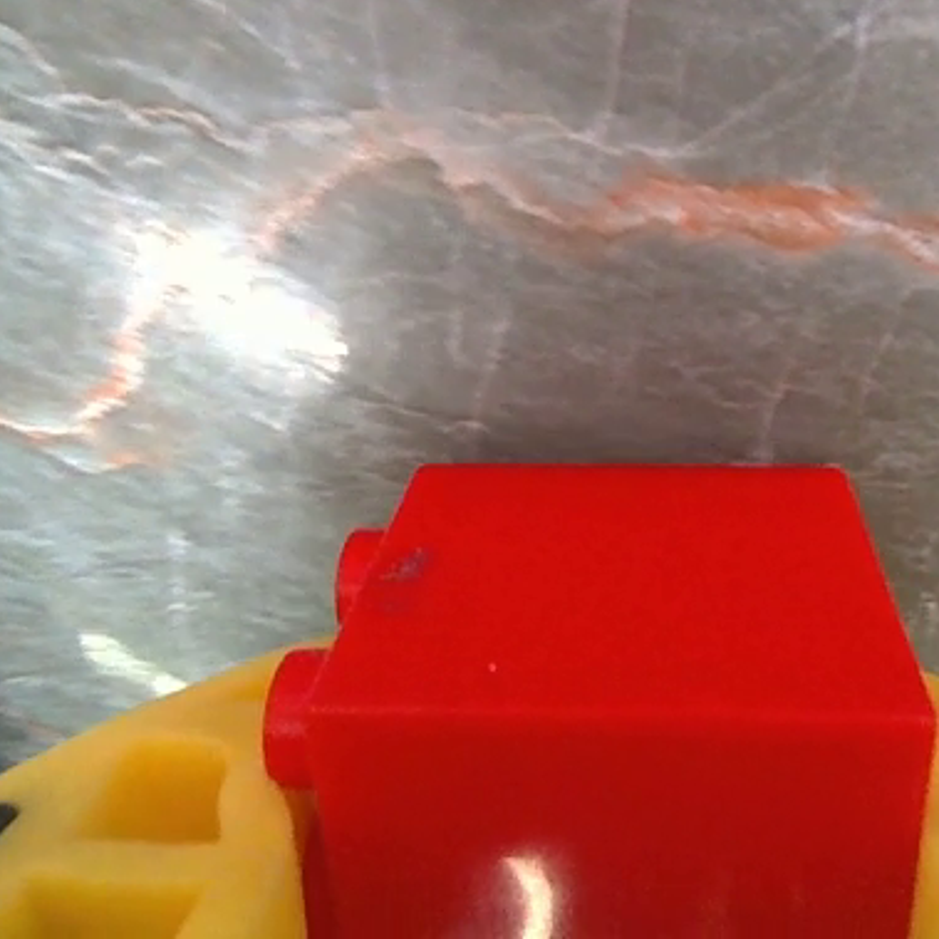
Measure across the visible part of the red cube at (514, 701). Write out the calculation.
Physical span ~ 4.4 cm
Edges: (268, 700), (930, 704)
Apparent span = sqrt((930 - 268)**2 + (704 - 700)**2) = 662 px
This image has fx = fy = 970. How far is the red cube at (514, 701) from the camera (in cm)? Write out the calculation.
Depth = focal length * physical span / apparent span = 970 * 4.4 / 662 = 6.4 cm
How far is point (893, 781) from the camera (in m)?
0.059
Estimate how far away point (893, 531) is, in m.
0.092
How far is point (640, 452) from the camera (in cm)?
9.1
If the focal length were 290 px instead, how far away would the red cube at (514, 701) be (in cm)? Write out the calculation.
Depth = focal length * physical span / apparent span = 290 * 4.4 / 662 = 1.9 cm
